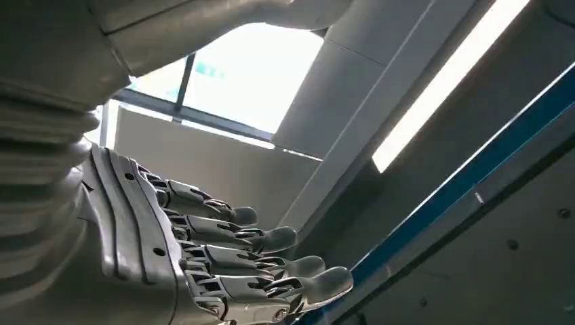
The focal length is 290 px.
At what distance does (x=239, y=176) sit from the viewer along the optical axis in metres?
3.981

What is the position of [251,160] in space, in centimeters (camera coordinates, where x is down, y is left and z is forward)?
(-5.6, 46.9, 380.4)

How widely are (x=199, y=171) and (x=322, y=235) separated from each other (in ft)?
7.057

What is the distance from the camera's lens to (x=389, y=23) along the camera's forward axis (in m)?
2.684

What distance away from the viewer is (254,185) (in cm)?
412.0

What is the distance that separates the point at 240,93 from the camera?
3.327m

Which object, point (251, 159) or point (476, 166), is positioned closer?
point (476, 166)

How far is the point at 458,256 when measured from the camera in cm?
262.9

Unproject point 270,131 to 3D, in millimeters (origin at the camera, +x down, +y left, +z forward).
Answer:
(-424, 218, 3719)

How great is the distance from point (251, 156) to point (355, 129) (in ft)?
4.405

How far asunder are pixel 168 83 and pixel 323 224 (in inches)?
113.23

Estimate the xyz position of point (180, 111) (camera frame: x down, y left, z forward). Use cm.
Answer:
(-60.8, 122.8, 334.8)

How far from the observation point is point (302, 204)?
4.405 meters

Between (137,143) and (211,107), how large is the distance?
97.4 cm

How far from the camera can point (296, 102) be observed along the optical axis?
3.251 meters

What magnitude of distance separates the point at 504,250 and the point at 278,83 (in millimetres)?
2595

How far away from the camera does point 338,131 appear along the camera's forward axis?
3.573 meters

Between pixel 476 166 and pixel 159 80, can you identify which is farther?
pixel 159 80

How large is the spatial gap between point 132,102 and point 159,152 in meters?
0.665

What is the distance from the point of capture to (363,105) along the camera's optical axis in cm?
328.6

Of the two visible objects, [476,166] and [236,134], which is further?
[236,134]
